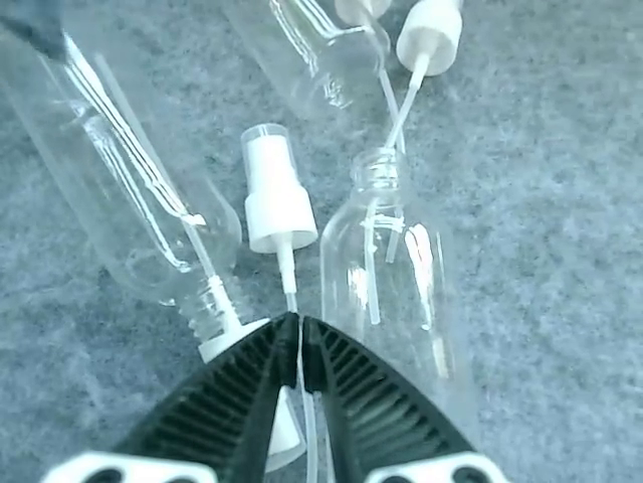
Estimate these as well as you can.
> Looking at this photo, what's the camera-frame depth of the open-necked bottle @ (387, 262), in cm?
Approximately 15.5 centimeters
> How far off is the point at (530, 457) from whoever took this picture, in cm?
Approximately 14.2 centimeters
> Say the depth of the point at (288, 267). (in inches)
Approximately 5.8 inches
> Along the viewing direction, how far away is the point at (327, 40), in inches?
Approximately 7.3 inches
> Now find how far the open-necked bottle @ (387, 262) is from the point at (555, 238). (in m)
Approximately 0.063 meters
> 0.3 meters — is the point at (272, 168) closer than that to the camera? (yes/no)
Yes
